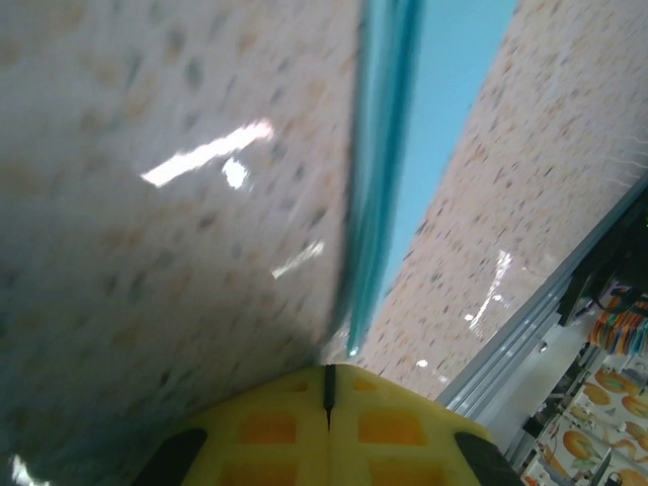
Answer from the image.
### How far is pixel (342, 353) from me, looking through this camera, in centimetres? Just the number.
9.9

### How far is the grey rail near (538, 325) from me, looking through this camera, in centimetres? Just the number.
28.4

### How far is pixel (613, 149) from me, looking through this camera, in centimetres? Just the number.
20.1

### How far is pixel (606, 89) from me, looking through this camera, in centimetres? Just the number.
14.8

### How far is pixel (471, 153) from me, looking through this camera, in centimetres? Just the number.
9.7

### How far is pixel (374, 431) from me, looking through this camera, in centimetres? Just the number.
6.8

